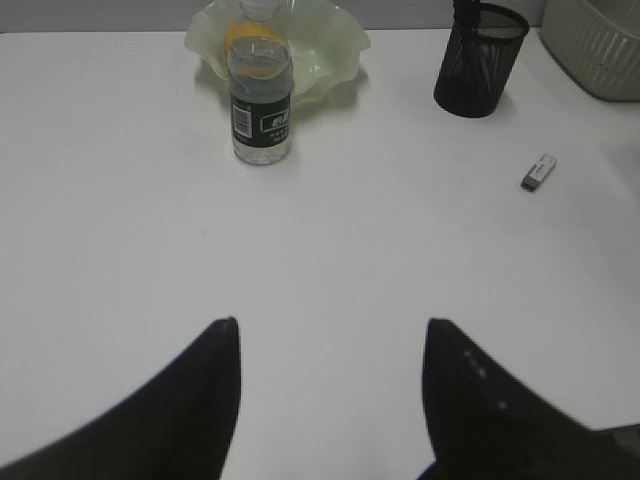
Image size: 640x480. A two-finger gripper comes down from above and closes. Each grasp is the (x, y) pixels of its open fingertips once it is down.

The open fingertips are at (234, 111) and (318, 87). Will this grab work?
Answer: No

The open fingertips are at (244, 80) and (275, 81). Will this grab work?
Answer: No

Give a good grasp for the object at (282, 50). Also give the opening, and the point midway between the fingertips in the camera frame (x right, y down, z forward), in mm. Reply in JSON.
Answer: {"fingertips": [[216, 79], [302, 81]], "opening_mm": 79, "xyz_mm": [-56, -132, 459]}

